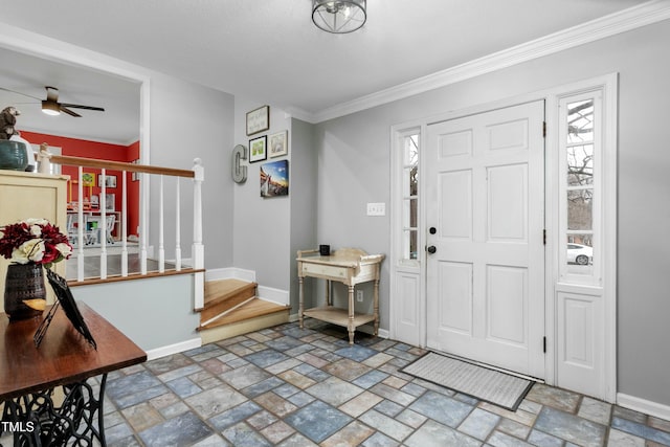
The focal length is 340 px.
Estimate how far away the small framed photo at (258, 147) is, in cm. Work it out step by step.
Opposite edges: (258, 136), (257, 162)
Actual size: about 32.0 cm
Apparent size = sqrt((258 - 257)^2 + (162 - 136)^2) = 26 px
Distance from the camera = focal length * actual size / apparent size = 340 * 32.0 / 26 = 418.5 cm
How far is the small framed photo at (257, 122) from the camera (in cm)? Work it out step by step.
Opposite edges: (269, 105), (247, 135)
Actual size: about 47.2 cm
Apparent size = sqrt((269 - 247)^2 + (135 - 105)^2) = 37 px
Distance from the camera = focal length * actual size / apparent size = 340 * 47.2 / 37 = 433.7 cm
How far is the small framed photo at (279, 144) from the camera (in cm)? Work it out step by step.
Opposite edges: (277, 132), (277, 157)
Actual size: about 29.8 cm
Apparent size = 157 - 132 = 25 px
Distance from the camera = focal length * actual size / apparent size = 340 * 29.8 / 25 = 405.3 cm
